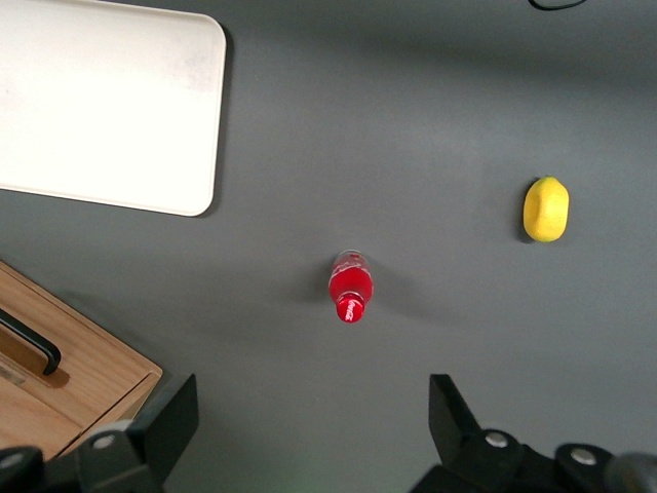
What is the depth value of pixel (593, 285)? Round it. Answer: Close to 0.56 meters.
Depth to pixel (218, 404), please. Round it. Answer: Maybe 0.63 meters.
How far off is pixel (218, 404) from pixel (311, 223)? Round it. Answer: Best guess: 0.33 meters.
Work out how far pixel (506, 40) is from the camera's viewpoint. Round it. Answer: Approximately 0.51 meters.
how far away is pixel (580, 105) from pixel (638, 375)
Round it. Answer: About 0.40 meters apart.
